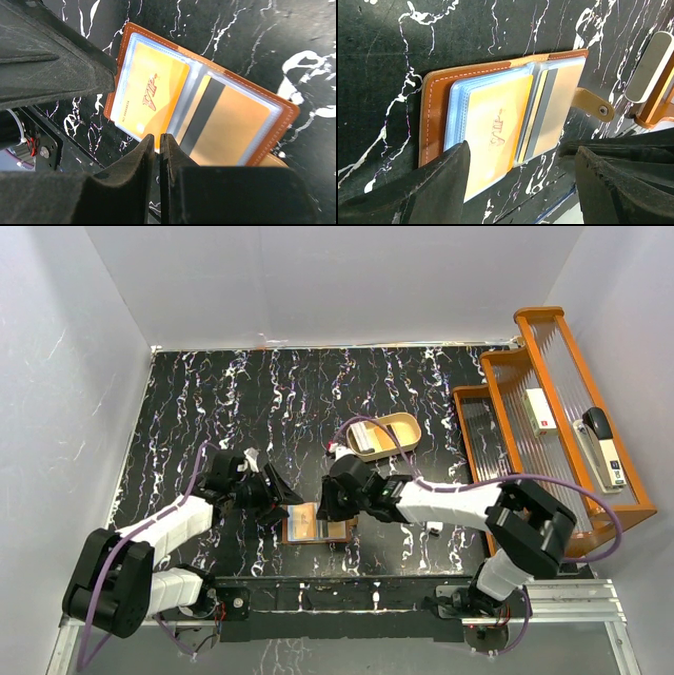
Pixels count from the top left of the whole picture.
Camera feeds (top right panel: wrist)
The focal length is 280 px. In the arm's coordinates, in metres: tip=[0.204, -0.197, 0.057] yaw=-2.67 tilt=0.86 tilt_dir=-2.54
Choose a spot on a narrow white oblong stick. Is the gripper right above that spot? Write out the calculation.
Narrow white oblong stick: at (650, 66)
Where the gripper would land: (480, 118)
Error right in the picture ≈ 0.292 m
Error up in the picture ≈ -0.112 m, ignoring height (the point only appears above the landing spot because of the viewpoint)
Picture right, in the arm's axes = (cos(yaw), sin(yaw)) = (cos(-2.67), sin(-2.67)) = (-0.891, -0.454)
Picture up, in the arm's axes = (-sin(yaw), cos(yaw)) = (0.454, -0.891)
Move = error right * picture right + error up * picture up = 0.292 * (-0.891, -0.454) + (-0.112) * (0.454, -0.891) = (-0.311, -0.033) m
Target = tip + move = (0.204, -0.197) + (-0.311, -0.033) = (-0.107, -0.230) m
Distance to move = sqrt((-0.311)^2 + (-0.033)^2) = 0.313 m
Lined up (within 0.02 m)? 0.313 >= 0.02, so no
